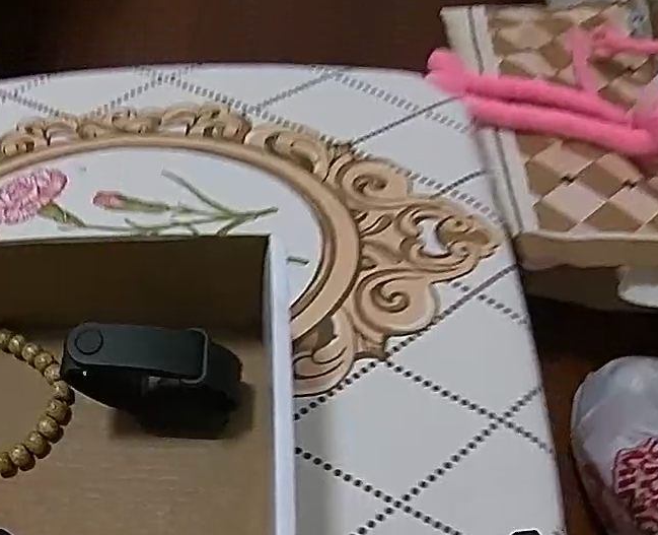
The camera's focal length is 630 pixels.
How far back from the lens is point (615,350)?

0.81 m

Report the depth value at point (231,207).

0.33 m

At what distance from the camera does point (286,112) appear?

0.38 m

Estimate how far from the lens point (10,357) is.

0.27 m

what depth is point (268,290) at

0.23 m

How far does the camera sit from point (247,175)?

0.35 m

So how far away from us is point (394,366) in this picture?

0.29 m

